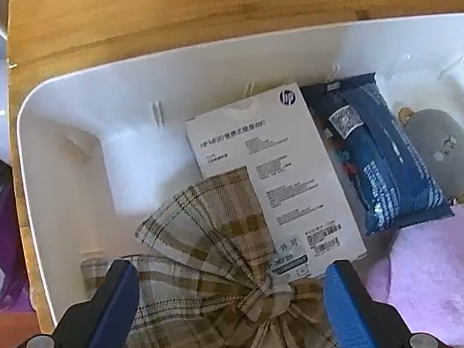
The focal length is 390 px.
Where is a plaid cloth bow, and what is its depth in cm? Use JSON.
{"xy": [227, 291], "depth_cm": 19.3}
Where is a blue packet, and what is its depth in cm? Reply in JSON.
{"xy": [378, 152], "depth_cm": 22.3}
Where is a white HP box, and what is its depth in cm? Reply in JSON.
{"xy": [277, 177], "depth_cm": 22.1}
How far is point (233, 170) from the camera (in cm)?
20.5
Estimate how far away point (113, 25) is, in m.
0.252
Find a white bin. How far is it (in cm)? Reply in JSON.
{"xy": [26, 152], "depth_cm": 15.1}
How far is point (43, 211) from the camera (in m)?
0.160
